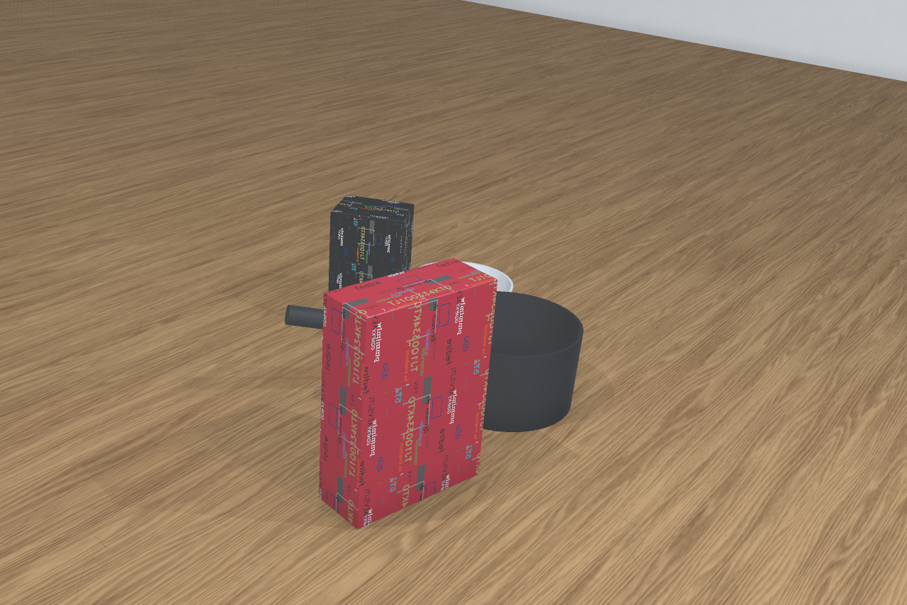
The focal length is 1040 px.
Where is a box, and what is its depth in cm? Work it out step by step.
Position in the image: (403, 387)
Edge pixels: (405, 507), (410, 269)
Apparent span = √((410 − 405)² + (507 − 269)²) = 238 px
Real span ≈ 23.0 cm
Distance from the camera = focal length × real span ÷ apparent span = 1040 × 23.0 ÷ 238 = 100.5 cm
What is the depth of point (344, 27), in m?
3.293
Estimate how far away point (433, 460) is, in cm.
100.2
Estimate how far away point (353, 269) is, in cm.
128.3
